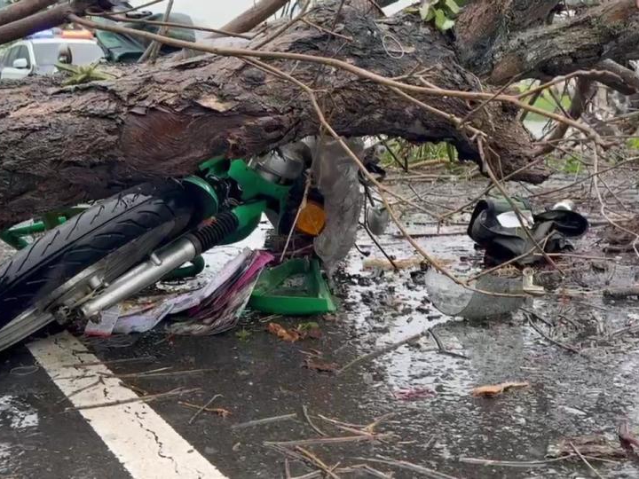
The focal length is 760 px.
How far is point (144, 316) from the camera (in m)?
3.471
